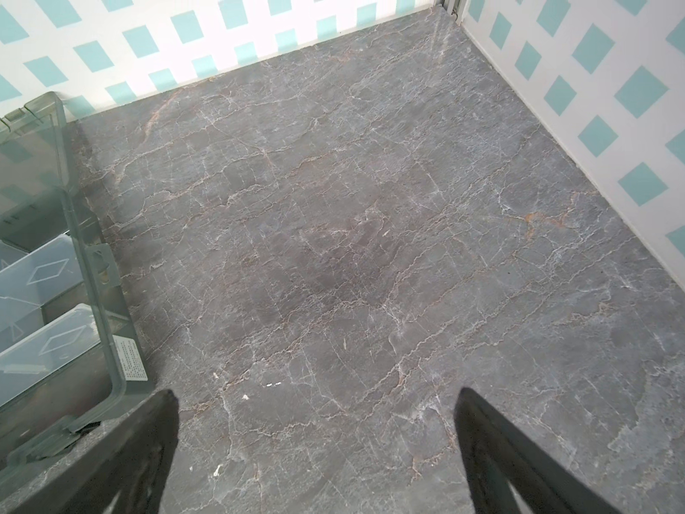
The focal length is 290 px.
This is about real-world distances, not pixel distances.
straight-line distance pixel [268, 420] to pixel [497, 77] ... 0.403 m
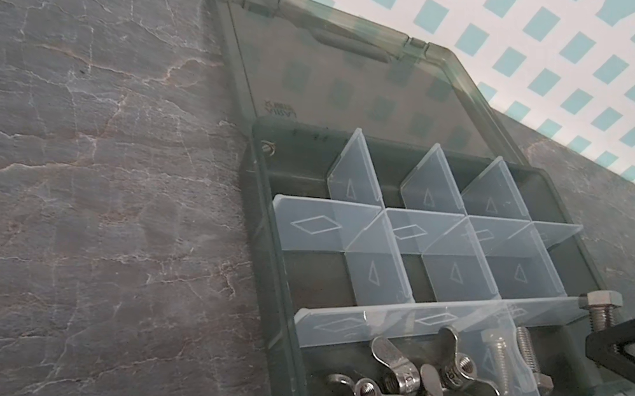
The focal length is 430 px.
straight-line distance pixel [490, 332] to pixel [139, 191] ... 0.243 m
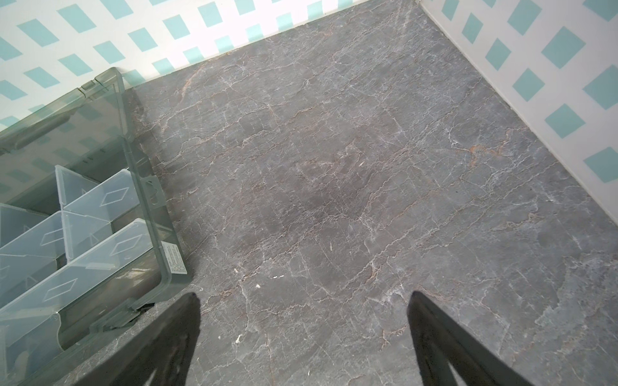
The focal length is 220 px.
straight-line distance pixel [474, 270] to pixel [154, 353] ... 0.253 m
